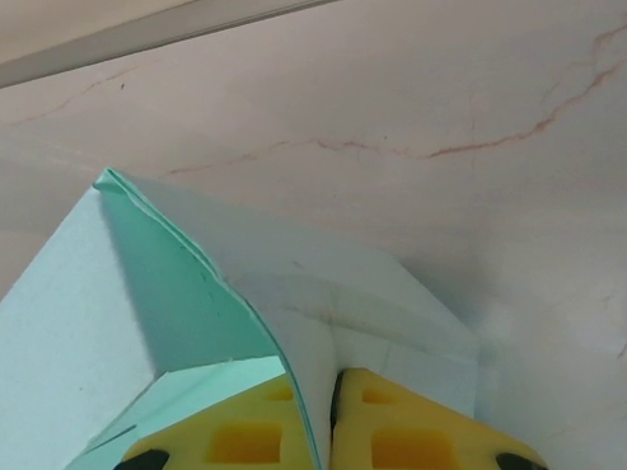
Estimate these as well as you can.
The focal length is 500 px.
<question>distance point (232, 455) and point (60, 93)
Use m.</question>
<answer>0.323 meters</answer>
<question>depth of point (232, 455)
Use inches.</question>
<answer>2.8 inches</answer>
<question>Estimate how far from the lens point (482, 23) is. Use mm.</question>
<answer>165 millimeters</answer>
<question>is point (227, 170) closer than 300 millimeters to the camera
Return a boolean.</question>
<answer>true</answer>
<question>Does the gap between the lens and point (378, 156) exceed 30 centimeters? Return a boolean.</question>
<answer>false</answer>
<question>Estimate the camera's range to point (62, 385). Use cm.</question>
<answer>8.8 centimeters</answer>
